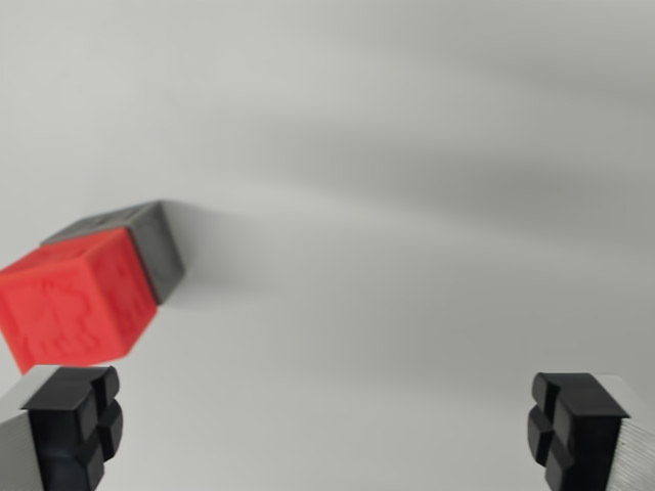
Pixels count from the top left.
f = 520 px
What's the distance to the surface at (4, 229) from the camera position?
1. 34 cm
2. 70 cm

1

Work out how far the surface at (378, 62) is from the camera's viewpoint.
1. 14 cm
2. 32 cm
3. 7 cm
4. 69 cm

2

does the surface at (66, 151) sit closer to the lens than the surface at (39, 304) does
1. Yes
2. No

2

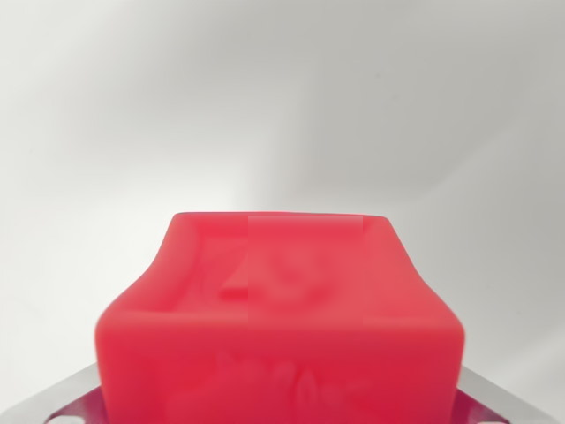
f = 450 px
What's the distance to the surface at (89, 177) from the camera position?
1. 19 cm
2. 9 cm
3. 4 cm

1

Work out how far the surface at (265, 56) is from the camera's viewpoint.
1. 44 cm
2. 11 cm
3. 17 cm
4. 28 cm

3

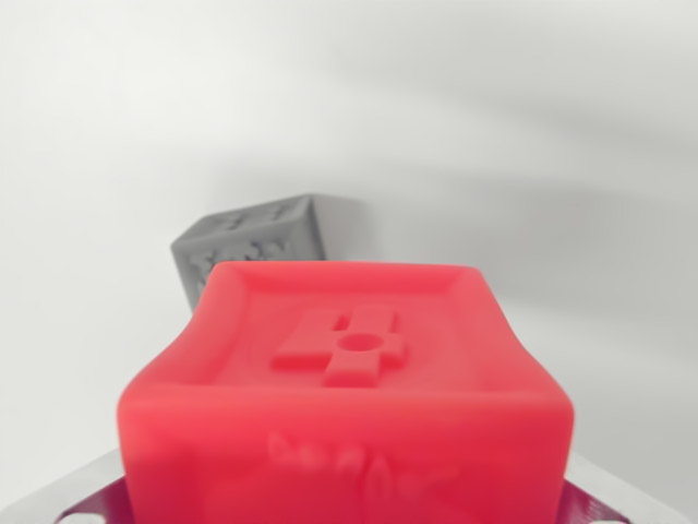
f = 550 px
What's the distance to the surface at (146, 36) from the camera position?
1. 43 cm
2. 14 cm
3. 25 cm
4. 8 cm

3

Work out how far the surface at (152, 124) is from the camera's viewpoint.
1. 26 cm
2. 41 cm
3. 16 cm

1

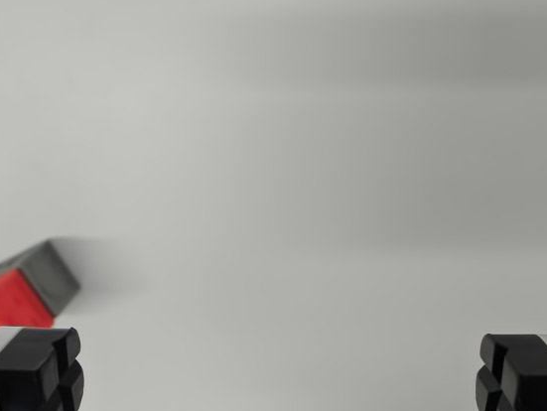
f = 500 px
What's the distance to the surface at (146, 121) from the camera position?
1. 80 cm
2. 42 cm

2

Work out how far the surface at (265, 241) is from the camera's viewpoint.
1. 23 cm
2. 45 cm

2

